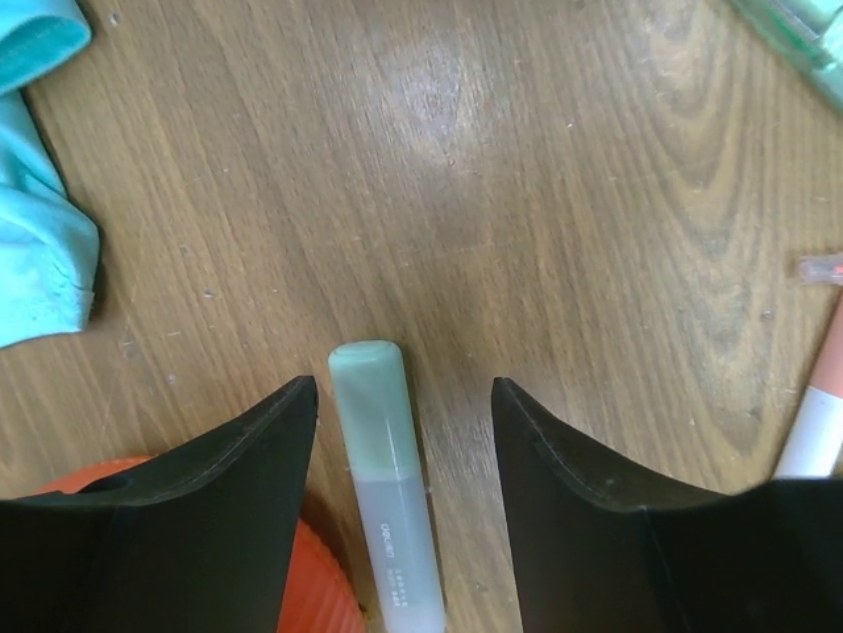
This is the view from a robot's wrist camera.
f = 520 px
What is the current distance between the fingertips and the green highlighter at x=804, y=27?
137 millimeters.

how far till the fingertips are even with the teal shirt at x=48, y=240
43 millimeters.

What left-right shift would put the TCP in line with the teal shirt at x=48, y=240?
Left: 113 millimeters.

